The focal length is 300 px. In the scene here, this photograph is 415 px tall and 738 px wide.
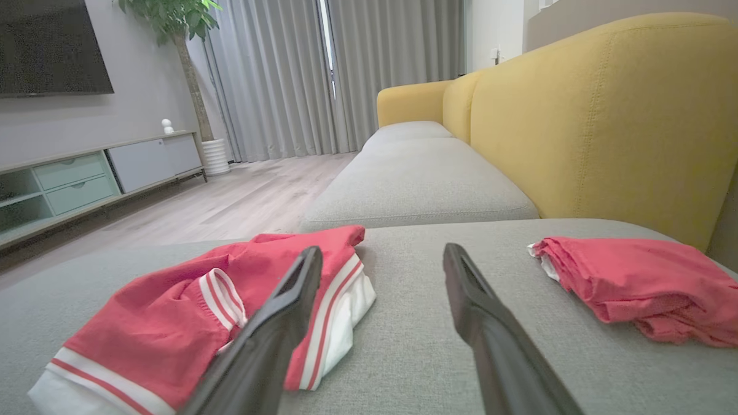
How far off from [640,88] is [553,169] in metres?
0.194

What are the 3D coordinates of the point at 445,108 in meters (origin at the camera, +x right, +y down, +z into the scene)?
(0.617, -0.793, 2.467)

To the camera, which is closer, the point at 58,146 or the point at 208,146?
the point at 58,146

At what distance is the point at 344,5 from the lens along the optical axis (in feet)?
11.148

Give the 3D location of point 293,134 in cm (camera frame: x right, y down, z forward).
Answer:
(-94.4, -91.4, 389.6)

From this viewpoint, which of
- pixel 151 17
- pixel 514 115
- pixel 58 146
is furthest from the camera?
pixel 151 17

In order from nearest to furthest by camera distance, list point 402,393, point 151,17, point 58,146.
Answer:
point 402,393, point 58,146, point 151,17

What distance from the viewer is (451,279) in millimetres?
94

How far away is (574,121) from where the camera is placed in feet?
1.848

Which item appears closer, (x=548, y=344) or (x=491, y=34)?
(x=548, y=344)

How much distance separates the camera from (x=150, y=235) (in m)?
1.746

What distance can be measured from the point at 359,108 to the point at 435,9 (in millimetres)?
1308

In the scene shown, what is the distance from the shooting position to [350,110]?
3727 mm

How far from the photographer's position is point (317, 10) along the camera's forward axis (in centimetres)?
344.5

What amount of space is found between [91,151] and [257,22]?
242.0 cm

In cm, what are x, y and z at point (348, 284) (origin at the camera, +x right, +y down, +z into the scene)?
(-2.0, 7.4, 28.7)

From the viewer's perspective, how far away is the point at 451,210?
649mm

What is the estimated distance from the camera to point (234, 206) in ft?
6.938

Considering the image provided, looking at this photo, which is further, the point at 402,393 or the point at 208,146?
the point at 208,146

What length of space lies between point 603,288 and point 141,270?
0.566m

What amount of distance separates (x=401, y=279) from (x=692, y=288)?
24.2cm

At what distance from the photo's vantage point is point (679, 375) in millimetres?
190

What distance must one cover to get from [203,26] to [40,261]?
2.396m
